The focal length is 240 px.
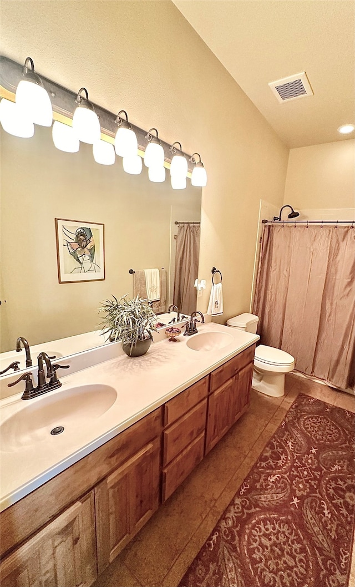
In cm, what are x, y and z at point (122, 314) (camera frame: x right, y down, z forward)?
(-32, 12, 141)

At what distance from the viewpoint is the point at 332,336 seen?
2691 mm

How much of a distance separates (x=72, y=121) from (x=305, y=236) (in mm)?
2587

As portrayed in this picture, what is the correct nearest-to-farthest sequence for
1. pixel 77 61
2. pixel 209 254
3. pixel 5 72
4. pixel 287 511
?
pixel 5 72 < pixel 77 61 < pixel 287 511 < pixel 209 254

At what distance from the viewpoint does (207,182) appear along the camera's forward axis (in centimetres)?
199

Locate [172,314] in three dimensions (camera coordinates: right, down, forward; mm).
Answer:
(-42, 167, 1906)

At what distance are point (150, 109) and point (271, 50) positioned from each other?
3.56 feet

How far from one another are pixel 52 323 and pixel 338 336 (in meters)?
2.86

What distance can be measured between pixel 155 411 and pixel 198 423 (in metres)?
0.49

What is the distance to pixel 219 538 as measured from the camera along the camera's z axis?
125cm

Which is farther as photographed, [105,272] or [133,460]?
[105,272]

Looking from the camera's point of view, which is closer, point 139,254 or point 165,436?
point 165,436

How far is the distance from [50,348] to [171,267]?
986 mm

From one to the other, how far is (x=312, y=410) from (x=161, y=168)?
253 cm

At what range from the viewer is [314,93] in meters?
2.10

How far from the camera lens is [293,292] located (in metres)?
2.89

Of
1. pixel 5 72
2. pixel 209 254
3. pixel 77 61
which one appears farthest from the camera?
pixel 209 254

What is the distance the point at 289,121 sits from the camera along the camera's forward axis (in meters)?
2.54

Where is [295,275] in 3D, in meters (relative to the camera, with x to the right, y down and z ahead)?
(1.43, -0.22, 2.86)

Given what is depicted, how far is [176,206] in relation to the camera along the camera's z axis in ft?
5.89

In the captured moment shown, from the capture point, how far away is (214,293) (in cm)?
220

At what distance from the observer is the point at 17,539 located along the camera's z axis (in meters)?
0.69

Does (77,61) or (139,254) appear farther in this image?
(139,254)
